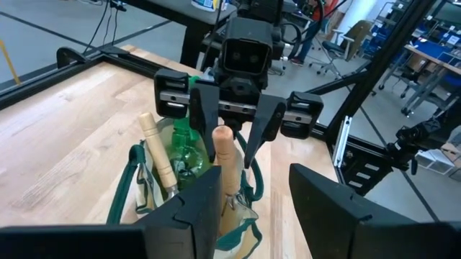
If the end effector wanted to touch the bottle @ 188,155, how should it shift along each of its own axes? left by 7.0cm, down by 8.1cm, forward by 18.6cm
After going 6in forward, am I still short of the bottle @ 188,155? yes
